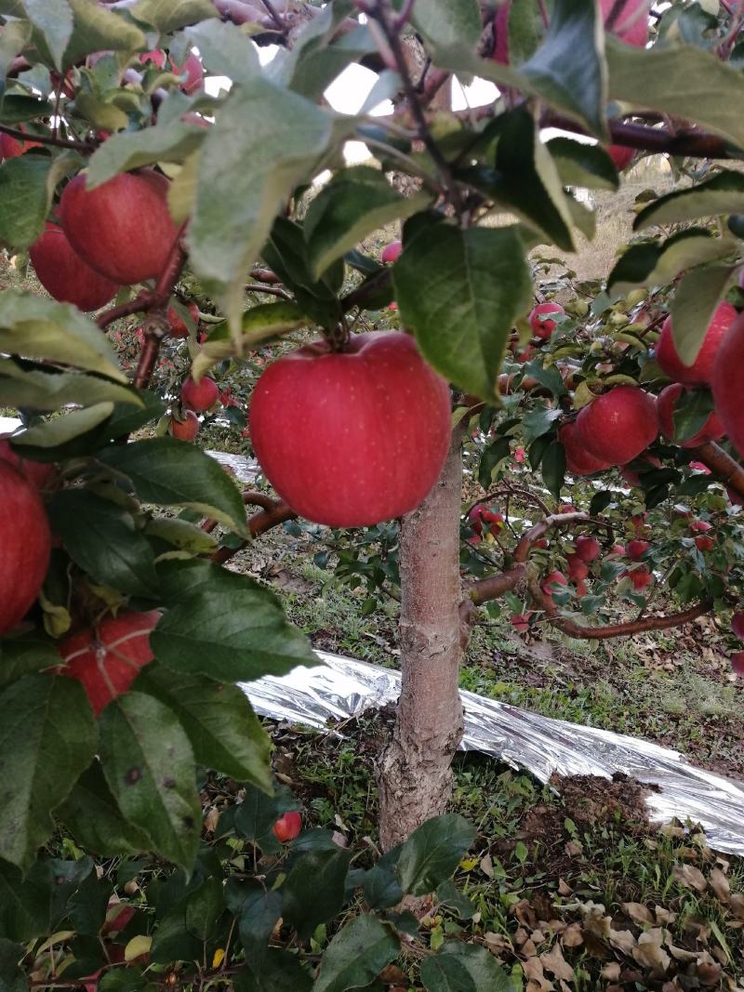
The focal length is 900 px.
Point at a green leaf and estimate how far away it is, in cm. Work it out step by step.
Pixel: (249, 180)
Edges: (209, 290), (283, 89)
Size in pixels = √((283 − 209)² + (290 − 89)²) = 214 px
Actual size ≈ 6.9 cm
Depth = focal length × actual size / size in pixels = 900 × 6.9 / 214 = 29.0 cm
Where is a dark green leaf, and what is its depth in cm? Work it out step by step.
Pixel: (152, 773)
Edges: (122, 695), (190, 870)
Size in pixels = √((190 − 122)² + (870 − 695)²) = 188 px
Actual size ≈ 9.0 cm
Depth = focal length × actual size / size in pixels = 900 × 9.0 / 188 = 43.1 cm
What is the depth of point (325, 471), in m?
0.522
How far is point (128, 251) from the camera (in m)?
0.612
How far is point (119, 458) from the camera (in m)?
0.499
